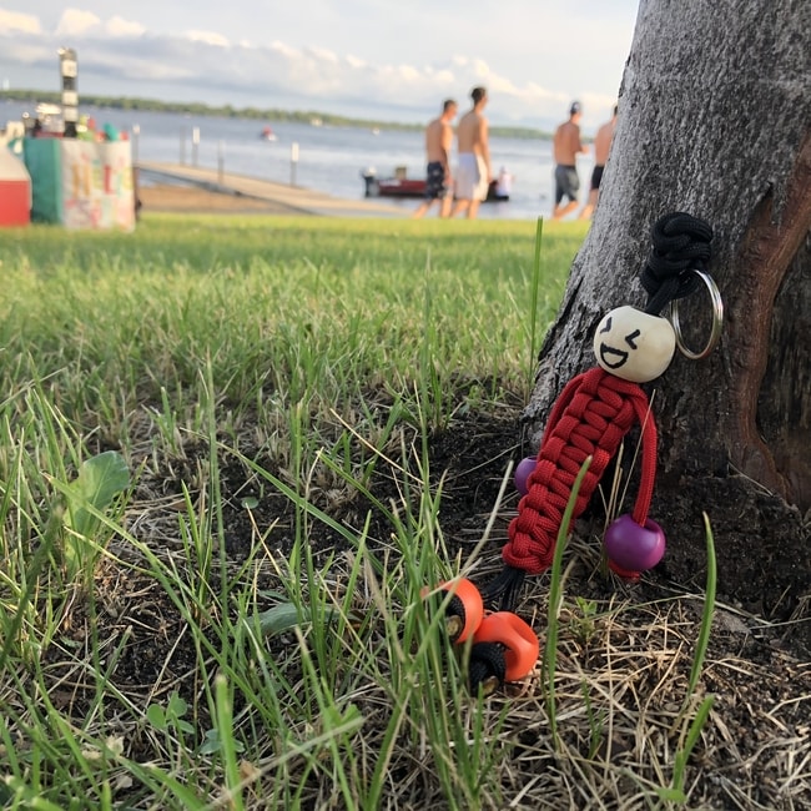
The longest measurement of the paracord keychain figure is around 14.0 centimetres.
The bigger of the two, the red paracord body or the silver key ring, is the red paracord body.
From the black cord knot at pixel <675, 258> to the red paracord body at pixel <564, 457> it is 6.2 centimetres.
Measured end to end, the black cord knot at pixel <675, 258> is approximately 2.9 centimetres.
